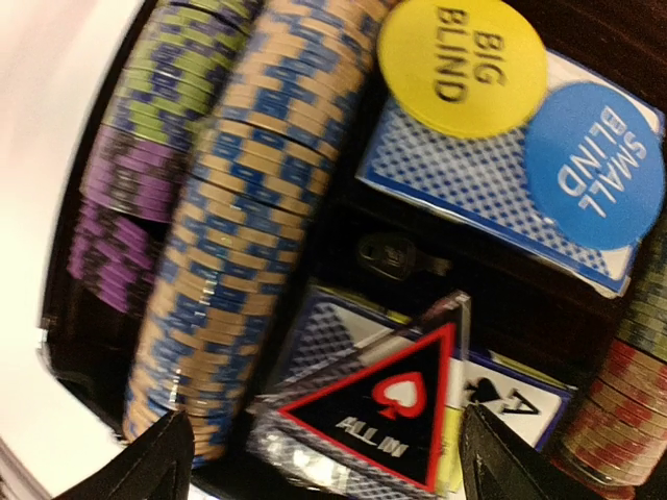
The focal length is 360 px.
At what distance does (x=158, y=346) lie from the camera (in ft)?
0.30

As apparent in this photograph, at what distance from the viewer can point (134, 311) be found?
0.11 meters

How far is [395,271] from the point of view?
0.378 feet

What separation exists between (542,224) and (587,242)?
0.01 meters

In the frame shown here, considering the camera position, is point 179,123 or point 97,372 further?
point 97,372

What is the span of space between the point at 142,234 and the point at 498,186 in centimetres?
10.7

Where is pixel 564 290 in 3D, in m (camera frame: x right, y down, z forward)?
(0.074, 0.012, 0.095)

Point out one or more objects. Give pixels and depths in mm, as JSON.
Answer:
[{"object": "blue card deck", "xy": [334, 328], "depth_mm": 102}]

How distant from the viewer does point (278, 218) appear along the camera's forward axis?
91 mm

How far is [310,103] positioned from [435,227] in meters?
0.05

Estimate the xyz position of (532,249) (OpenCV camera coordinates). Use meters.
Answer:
(0.058, 0.000, 0.090)

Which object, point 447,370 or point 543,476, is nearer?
point 543,476

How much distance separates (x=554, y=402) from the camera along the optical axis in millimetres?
89

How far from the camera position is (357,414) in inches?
3.94

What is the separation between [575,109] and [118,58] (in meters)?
0.16

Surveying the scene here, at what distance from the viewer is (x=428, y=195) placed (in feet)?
0.31

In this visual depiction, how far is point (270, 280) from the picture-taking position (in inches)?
3.80

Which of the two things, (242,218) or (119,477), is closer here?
(119,477)
